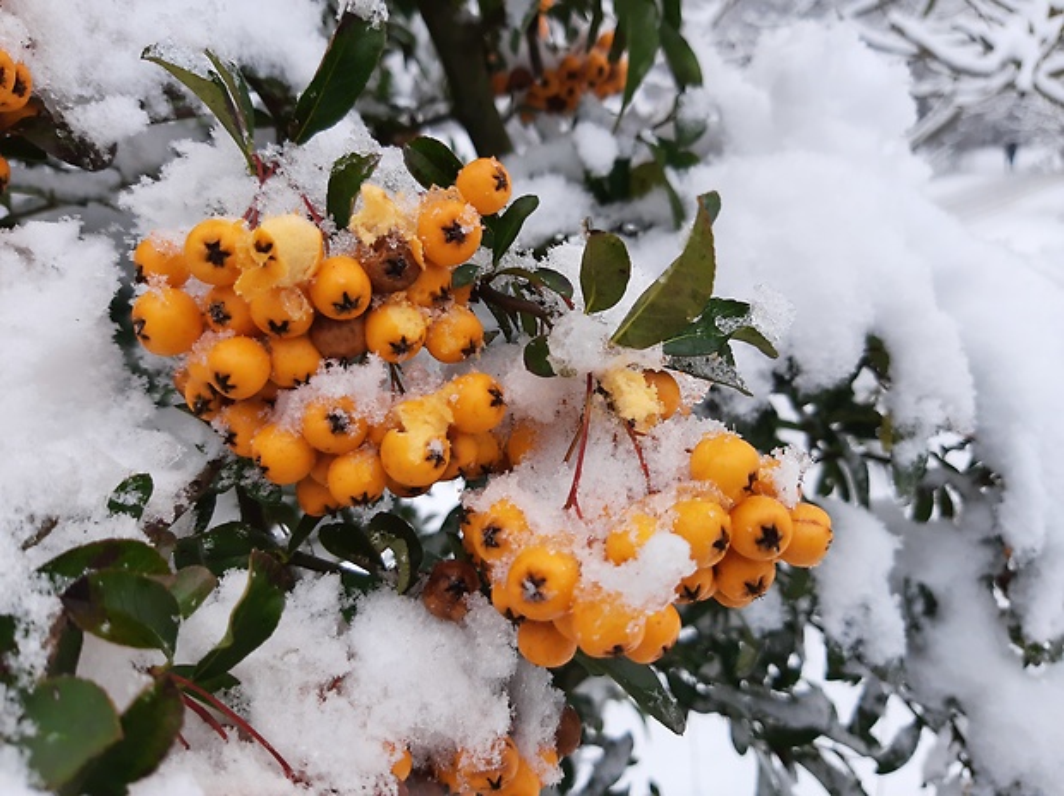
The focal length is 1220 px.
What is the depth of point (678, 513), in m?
0.146
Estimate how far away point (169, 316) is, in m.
0.150
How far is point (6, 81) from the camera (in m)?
0.163
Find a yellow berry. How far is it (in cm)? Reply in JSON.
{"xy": [167, 321], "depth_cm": 15.0}
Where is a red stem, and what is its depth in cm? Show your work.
Location: (580, 452)
Endpoints: (577, 515), (591, 376)
Apparent size = √((591 - 577)² + (515 - 376)²) = 140 px
Real size ≈ 1.8 cm
Depth = focal length × real size / apparent size = 1220 × 1.8 / 140 = 15.7 cm
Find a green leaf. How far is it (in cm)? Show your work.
Location: (675, 287)
Endpoints: (637, 347), (719, 199)
Apparent size = √((719 - 637)² + (347 - 199)²) = 169 px
Real size ≈ 2.0 cm
Depth = focal length × real size / apparent size = 1220 × 2.0 / 169 = 14.4 cm
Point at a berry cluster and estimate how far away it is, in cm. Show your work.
Location: (325, 333)
Endpoints: (133, 309), (500, 388)
Apparent size = √((500 - 133)² + (388 - 309)²) = 375 px
Real size ≈ 4.7 cm
Depth = focal length × real size / apparent size = 1220 × 4.7 / 375 = 15.3 cm
